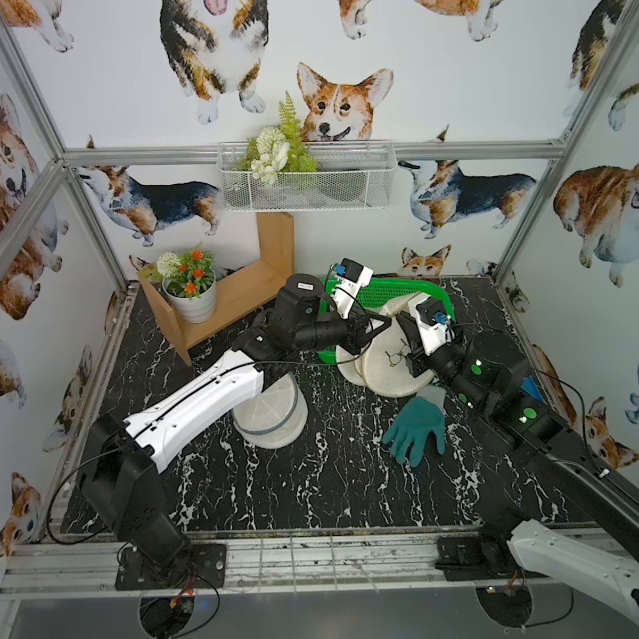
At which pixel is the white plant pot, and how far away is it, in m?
(199, 309), 0.991 m
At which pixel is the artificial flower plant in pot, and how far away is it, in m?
(188, 279), 0.942 m
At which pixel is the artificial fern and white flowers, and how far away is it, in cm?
(274, 151), 80.4 cm
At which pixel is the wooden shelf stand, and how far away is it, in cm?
(277, 246), 106.0 cm
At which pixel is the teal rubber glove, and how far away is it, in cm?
(422, 415), 95.2 cm
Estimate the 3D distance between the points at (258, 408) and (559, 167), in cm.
92.0
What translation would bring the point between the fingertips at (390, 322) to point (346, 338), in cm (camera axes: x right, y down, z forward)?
-8.4, 2.5, -5.6
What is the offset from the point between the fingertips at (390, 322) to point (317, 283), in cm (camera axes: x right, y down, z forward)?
-13.5, -6.1, -11.3
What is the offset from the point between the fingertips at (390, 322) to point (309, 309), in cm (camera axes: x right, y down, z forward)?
-14.7, -2.2, -12.7
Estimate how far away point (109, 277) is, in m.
1.208
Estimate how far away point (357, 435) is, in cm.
92.2
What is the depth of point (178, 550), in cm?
64.5
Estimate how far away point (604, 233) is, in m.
0.873
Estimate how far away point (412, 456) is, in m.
0.879
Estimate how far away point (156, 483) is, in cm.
44.3
